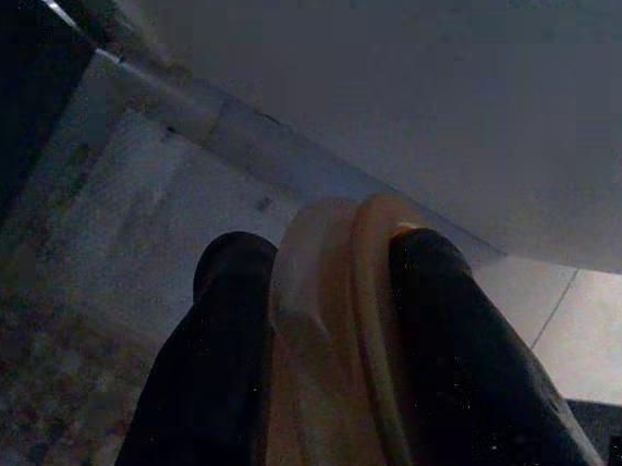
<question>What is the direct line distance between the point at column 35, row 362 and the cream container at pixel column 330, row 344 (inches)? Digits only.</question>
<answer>28.1</answer>
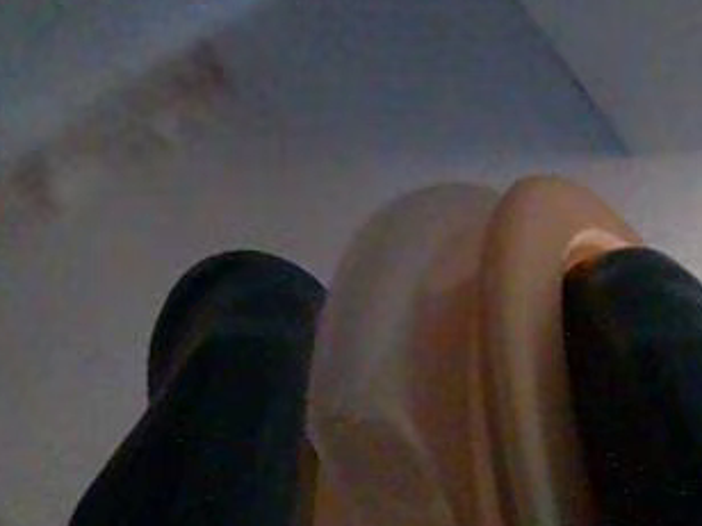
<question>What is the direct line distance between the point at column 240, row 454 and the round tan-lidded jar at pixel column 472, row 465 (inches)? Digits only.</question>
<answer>0.7</answer>
